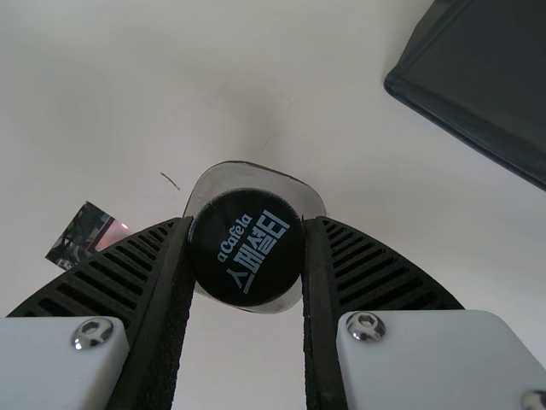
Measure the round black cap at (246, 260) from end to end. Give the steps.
Actual size ≈ 3.8 cm
Edges: (246, 189), (246, 306)
Size in the image = 306 − 189 = 117 px
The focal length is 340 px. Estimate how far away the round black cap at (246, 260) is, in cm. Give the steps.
Depth = focal length × actual size / size in the image = 340 × 3.8 / 117 = 11.0 cm
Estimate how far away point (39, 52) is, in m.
0.303
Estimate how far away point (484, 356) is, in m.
0.057
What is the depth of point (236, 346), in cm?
29.3
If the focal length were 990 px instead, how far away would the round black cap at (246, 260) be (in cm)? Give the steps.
Depth = focal length × actual size / size in the image = 990 × 3.8 / 117 = 32.2 cm
